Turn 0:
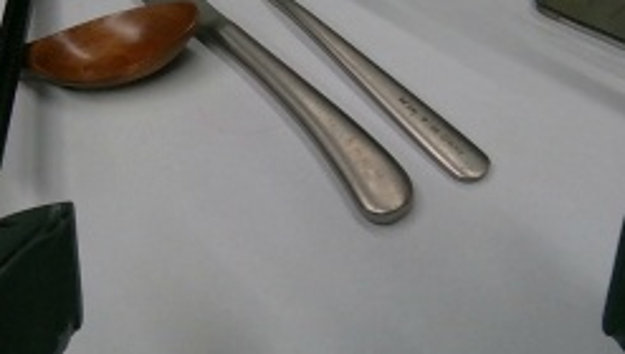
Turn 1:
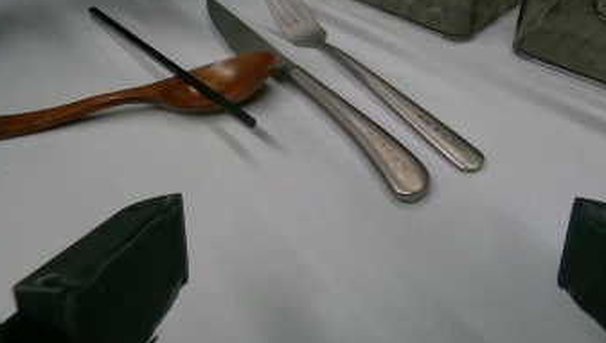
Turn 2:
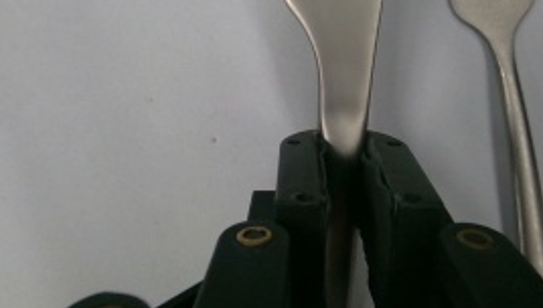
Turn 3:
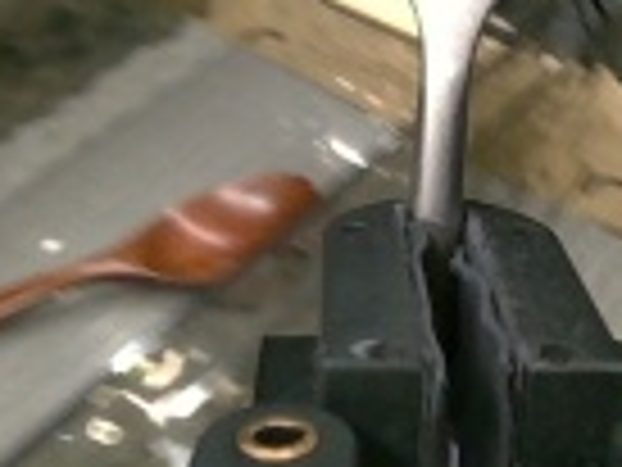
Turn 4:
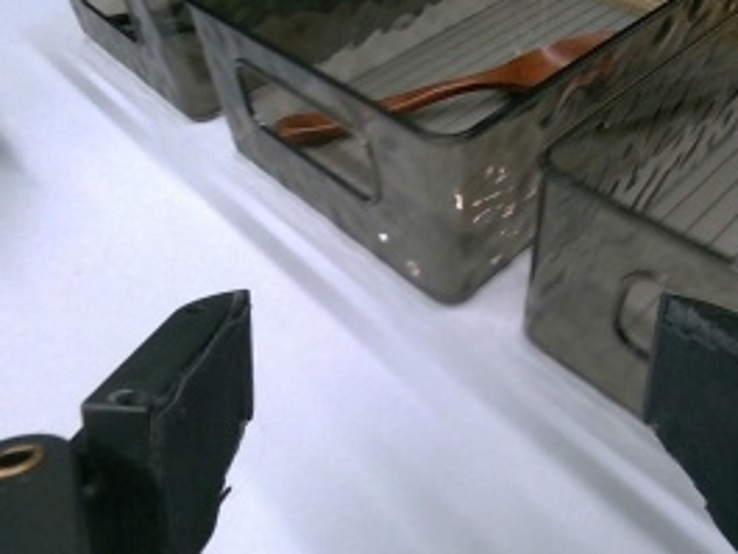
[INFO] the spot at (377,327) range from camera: 22.3 cm.
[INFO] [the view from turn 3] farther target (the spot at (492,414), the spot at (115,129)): The spot at (115,129).
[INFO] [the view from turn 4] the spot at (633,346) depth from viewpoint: 17.2 cm.
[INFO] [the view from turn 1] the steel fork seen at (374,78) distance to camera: 20.6 cm.
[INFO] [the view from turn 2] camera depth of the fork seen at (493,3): 11.1 cm.
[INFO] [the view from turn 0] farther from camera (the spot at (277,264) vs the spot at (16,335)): The spot at (277,264).
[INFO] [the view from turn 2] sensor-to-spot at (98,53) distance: 12.7 cm.
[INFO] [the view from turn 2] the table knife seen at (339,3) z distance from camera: 8.2 cm.
